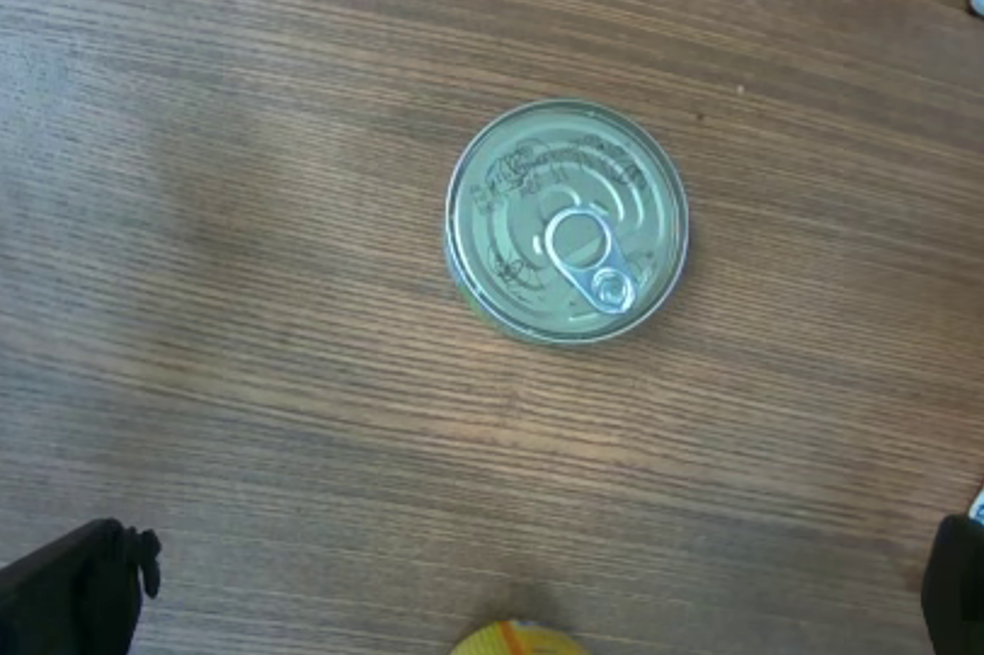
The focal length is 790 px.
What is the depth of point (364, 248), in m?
0.261
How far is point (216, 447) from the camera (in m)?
0.245
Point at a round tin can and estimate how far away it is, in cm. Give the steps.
Pixel: (568, 209)
Edge pixels: (567, 100), (567, 343)
Size in pixels = 343 - 100 = 243 px
Actual size ~ 7.5 cm
Depth = focal length * actual size / size in pixels = 790 * 7.5 / 243 = 24.4 cm
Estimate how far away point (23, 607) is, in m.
0.075
